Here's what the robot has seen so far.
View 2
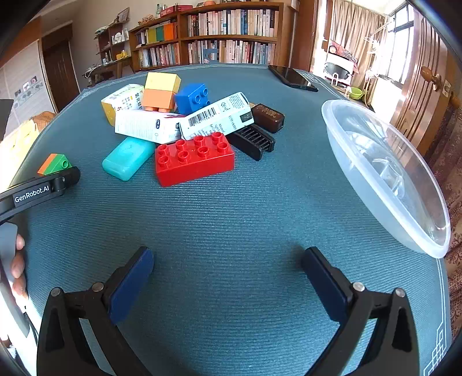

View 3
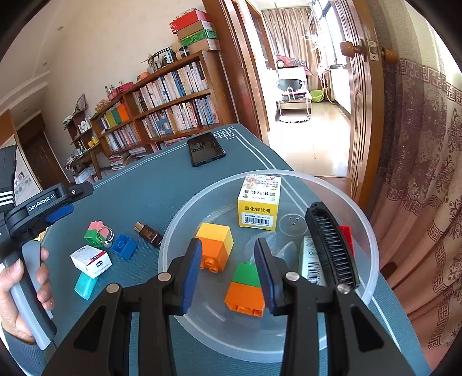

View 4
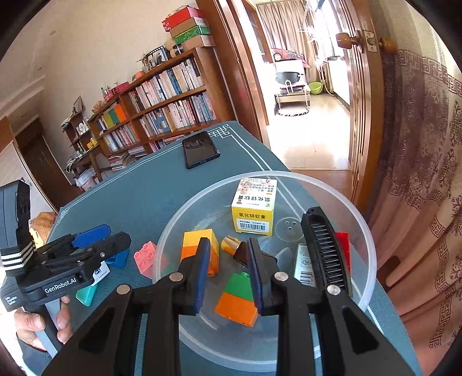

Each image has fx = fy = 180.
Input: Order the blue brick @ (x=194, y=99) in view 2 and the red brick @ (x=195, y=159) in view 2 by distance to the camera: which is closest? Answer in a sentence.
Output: Between the blue brick @ (x=194, y=99) in view 2 and the red brick @ (x=195, y=159) in view 2, the one more in the foreground is the red brick.
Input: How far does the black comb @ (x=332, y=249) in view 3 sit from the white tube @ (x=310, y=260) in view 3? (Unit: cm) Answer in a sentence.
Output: The vector from the white tube @ (x=310, y=260) in view 3 to the black comb @ (x=332, y=249) in view 3 has a length of 2.3 centimetres.
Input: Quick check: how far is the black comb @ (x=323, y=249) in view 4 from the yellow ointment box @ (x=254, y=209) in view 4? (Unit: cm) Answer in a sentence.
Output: Measured in 3D, the distance from the black comb @ (x=323, y=249) in view 4 to the yellow ointment box @ (x=254, y=209) in view 4 is 7.8 centimetres.
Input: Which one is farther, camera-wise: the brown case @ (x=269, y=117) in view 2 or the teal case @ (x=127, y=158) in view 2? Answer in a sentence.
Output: Of the brown case @ (x=269, y=117) in view 2 and the teal case @ (x=127, y=158) in view 2, the camera is farther from the brown case.
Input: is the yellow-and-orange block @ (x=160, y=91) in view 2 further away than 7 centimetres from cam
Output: yes
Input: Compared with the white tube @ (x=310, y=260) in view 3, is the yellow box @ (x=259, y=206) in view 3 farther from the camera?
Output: yes
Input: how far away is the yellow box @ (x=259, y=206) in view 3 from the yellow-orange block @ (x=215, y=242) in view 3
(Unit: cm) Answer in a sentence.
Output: The distance separating the yellow-orange block @ (x=215, y=242) in view 3 and the yellow box @ (x=259, y=206) in view 3 is roughly 5.9 centimetres.
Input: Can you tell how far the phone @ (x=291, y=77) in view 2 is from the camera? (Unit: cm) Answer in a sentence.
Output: The phone @ (x=291, y=77) in view 2 lies at roughly 32.2 centimetres from the camera.
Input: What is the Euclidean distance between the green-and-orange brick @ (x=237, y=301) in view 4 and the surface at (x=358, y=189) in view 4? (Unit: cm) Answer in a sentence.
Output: The green-and-orange brick @ (x=237, y=301) in view 4 and the surface at (x=358, y=189) in view 4 are 66.4 centimetres apart.
